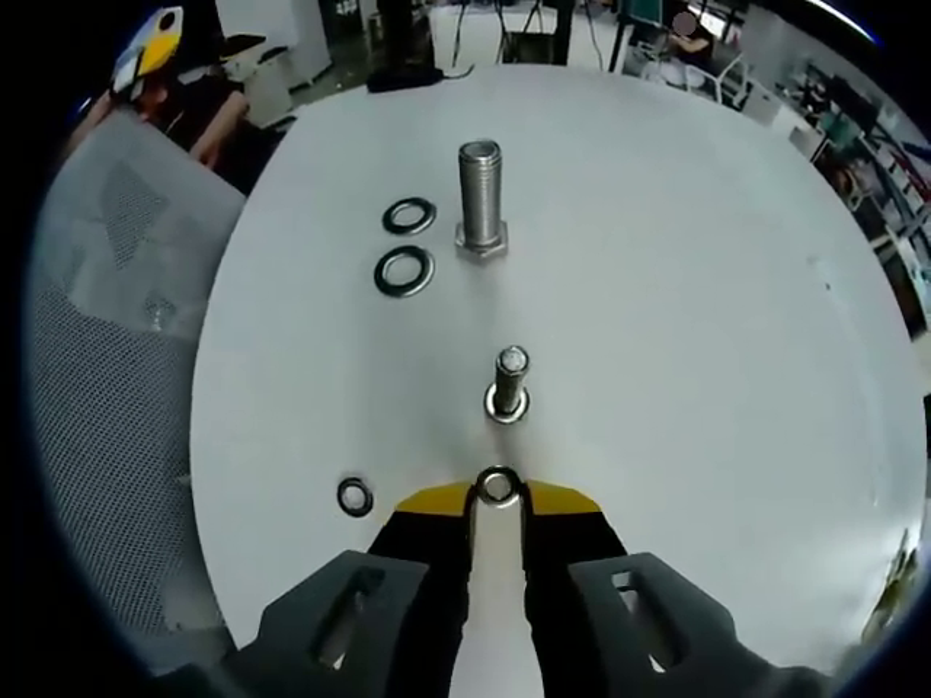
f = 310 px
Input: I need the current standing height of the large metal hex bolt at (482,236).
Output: 0.067 metres.
